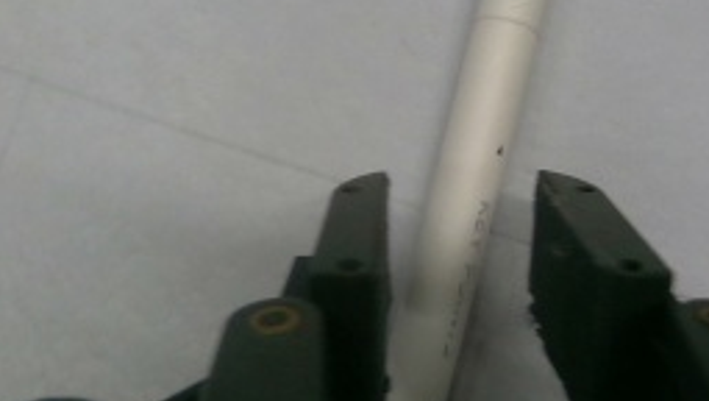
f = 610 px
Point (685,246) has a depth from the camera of 0.11 metres.
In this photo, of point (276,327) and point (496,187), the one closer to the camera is point (276,327).
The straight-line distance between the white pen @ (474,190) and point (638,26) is 0.05 metres.
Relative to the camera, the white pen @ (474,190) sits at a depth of 0.12 metres.
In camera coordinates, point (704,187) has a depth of 0.11 metres.
